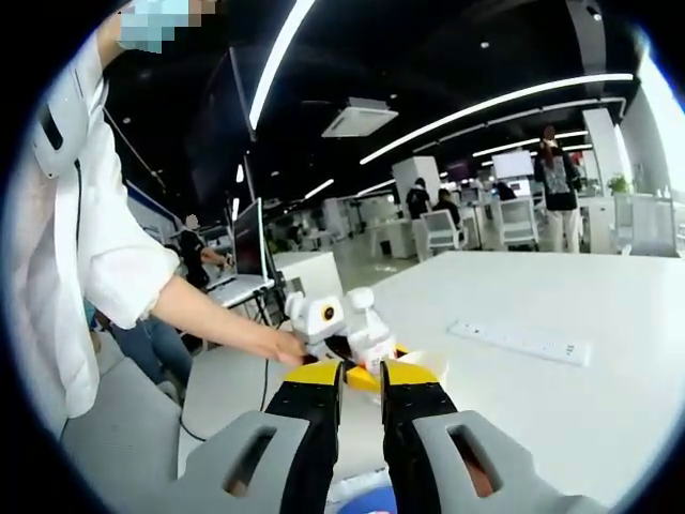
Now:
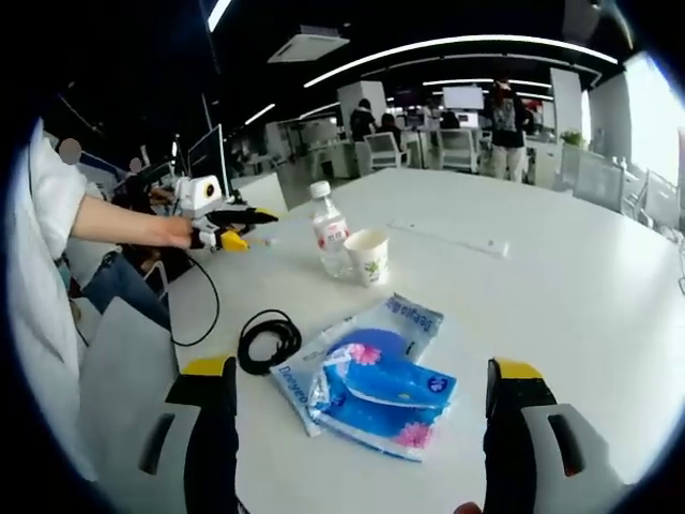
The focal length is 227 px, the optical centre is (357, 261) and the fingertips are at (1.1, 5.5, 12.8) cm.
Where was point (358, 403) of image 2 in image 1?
out of view
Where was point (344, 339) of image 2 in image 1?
[368, 495]
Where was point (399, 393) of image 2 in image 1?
out of view
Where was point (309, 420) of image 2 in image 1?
out of view
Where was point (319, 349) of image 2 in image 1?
[334, 499]
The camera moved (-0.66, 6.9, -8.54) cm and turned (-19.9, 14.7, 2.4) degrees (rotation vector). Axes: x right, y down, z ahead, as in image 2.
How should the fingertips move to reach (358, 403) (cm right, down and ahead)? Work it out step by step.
Same point in image 1: out of view, so can't triangulate
Estimated depth: about 20.2 cm
Right of the camera: about 0.1 cm
Down from the camera: about 14.7 cm
Offset = (right, down, depth) - fingertips = (0.1, 14.7, 20.2) - (1.1, 5.5, 12.8) = (-1.0, 9.2, 7.4) cm
Would closing now pinch that exact spot? no
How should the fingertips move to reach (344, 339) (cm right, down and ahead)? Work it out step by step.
Same point in image 1: (368, 495)
Lens distortion: too large to triangulate
Estimated depth: about 28.5 cm
Right of the camera: about -1.7 cm
Down from the camera: about 10.3 cm
Offset = (right, down, depth) - fingertips = (-1.7, 10.3, 28.5) - (1.1, 5.5, 12.8) = (-2.8, 4.8, 15.7) cm
Would closing now pinch that exact spot? no
